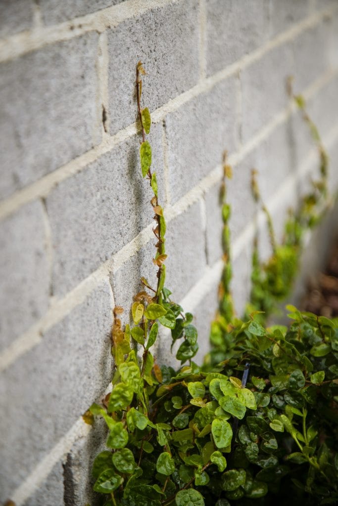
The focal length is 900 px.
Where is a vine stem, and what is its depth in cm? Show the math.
Pixel: (150, 175)
Edge pixels: (138, 63), (156, 302)
Apparent size = sqrt((156 - 138)^2 + (302 - 63)^2) = 240 px
Actual size ≈ 18.8 cm
Depth = focal length * actual size / apparent size = 900 * 18.8 / 240 = 70.5 cm
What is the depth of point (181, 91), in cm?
78.8
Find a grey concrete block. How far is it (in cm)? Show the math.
Pixel: (101, 209)
Edge pixels: (54, 291), (161, 126)
Apparent size = sqrt((161 - 54)^2 + (291 - 126)^2) = 197 px
Actual size ≈ 14.7 cm
Depth = focal length * actual size / apparent size = 900 * 14.7 / 197 = 67.2 cm
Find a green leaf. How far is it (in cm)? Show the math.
Pixel: (145, 157)
Edge pixels: (144, 177), (146, 141)
Apparent size = sqrt((146 - 144)^2 + (177 - 141)^2) = 36 px
Actual size ≈ 2.9 cm
Depth = focal length * actual size / apparent size = 900 * 2.9 / 36 = 72.5 cm
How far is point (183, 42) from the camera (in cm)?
78.1
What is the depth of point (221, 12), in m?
0.86
